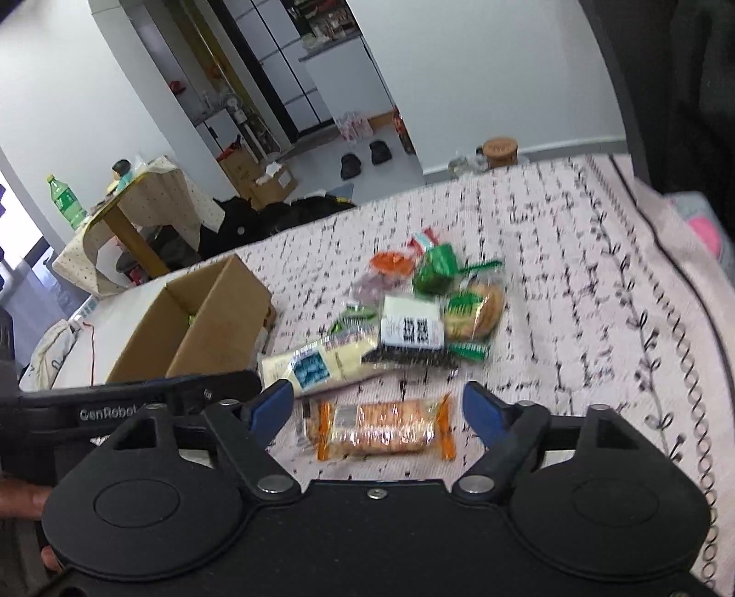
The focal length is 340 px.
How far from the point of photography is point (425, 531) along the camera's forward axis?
0.046 m

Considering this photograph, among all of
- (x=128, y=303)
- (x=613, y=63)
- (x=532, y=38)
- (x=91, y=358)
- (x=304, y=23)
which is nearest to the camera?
(x=613, y=63)

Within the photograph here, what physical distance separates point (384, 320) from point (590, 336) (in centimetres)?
16.0

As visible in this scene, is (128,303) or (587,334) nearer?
(587,334)

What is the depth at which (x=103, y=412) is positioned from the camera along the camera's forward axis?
3.95 inches

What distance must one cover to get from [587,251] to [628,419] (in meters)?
0.155

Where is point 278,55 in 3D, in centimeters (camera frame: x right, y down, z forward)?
(-90.0, -224.9, 243.4)

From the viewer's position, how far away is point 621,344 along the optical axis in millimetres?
196

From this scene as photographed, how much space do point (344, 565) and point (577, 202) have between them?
1.180 feet

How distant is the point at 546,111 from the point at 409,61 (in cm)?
55.7

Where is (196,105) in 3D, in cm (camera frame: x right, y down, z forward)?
(-163.7, -178.1, 241.8)

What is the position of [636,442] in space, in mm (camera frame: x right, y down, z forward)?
(66, 36, 63)

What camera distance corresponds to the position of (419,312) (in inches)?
10.83

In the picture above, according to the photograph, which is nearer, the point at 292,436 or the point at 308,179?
the point at 292,436

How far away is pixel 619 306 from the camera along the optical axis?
21.2 cm

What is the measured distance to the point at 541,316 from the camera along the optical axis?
0.831 feet

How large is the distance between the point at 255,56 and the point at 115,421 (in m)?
3.479

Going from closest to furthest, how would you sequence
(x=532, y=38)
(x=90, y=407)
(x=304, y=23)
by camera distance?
(x=90, y=407)
(x=532, y=38)
(x=304, y=23)

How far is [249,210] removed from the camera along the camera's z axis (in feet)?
5.159

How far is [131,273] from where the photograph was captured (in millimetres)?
1438

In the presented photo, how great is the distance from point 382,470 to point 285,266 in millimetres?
360

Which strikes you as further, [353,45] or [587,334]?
[353,45]

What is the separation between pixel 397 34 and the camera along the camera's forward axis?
958 millimetres
